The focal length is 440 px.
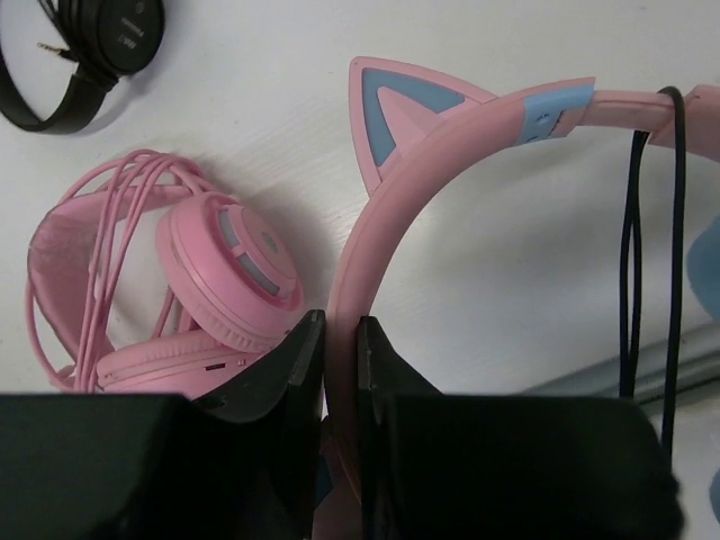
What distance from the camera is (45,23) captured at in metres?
0.34

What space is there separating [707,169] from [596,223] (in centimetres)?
6.9

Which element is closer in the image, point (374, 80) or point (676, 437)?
point (374, 80)

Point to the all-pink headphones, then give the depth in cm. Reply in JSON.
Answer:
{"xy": [214, 281], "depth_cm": 23.5}

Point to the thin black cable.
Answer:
[675,225]

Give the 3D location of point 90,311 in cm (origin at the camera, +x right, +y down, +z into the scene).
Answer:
(-17.7, 2.4, 28.8)

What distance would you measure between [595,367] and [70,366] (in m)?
0.39

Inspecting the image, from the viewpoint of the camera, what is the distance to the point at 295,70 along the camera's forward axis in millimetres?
311

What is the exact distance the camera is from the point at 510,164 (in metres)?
0.29

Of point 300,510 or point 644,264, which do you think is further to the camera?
point 644,264

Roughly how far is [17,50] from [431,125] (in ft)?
1.27

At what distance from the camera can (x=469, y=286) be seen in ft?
1.00

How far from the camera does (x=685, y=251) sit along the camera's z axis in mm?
276

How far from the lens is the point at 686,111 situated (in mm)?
131

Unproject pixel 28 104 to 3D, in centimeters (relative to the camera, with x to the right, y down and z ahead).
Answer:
(-27.1, -13.9, 35.7)

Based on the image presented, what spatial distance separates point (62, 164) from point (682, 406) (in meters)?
0.49

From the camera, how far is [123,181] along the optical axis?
308mm

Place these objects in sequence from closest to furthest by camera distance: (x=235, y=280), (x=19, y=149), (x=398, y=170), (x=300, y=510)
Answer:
(x=300, y=510)
(x=398, y=170)
(x=235, y=280)
(x=19, y=149)

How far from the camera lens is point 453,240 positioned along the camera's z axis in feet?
0.99
